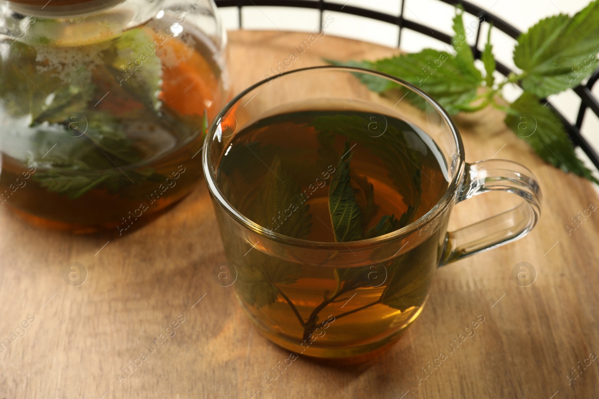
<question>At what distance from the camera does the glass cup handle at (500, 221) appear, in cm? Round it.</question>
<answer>Roughly 31 cm</answer>
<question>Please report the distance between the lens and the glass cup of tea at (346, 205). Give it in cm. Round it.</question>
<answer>Roughly 28 cm</answer>
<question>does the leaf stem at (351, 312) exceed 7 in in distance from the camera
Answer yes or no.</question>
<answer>Yes</answer>
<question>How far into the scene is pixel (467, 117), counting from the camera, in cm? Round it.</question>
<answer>Roughly 39 cm</answer>
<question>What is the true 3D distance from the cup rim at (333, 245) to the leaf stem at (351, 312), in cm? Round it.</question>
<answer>Roughly 4 cm</answer>
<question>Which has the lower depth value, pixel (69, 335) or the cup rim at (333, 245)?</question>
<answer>The cup rim at (333, 245)</answer>
